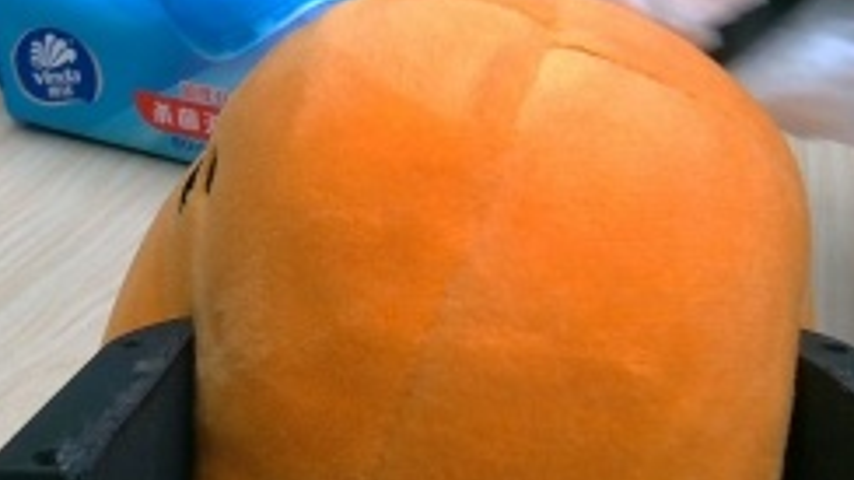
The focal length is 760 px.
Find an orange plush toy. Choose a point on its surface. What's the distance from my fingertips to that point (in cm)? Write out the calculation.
Where the fingertips would meet: pixel (467, 366), depth ≈ 11.4 cm
Orange plush toy: pixel (477, 250), depth ≈ 6.8 cm
Forward = object depth - fingertip depth = 6.8 - 11.4 = -4.6 cm
Right of the fingertips ≈ -0.3 cm
Down from the fingertips ≈ -1.3 cm
Distance = sqrt(forward^2 + right^2 + down^2) = sqrt((-4.6)^2 + (-0.3)^2 + (-1.3)^2) = 4.8 cm
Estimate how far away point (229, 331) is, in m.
0.076
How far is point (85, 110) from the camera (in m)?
0.277
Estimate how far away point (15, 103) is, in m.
0.284
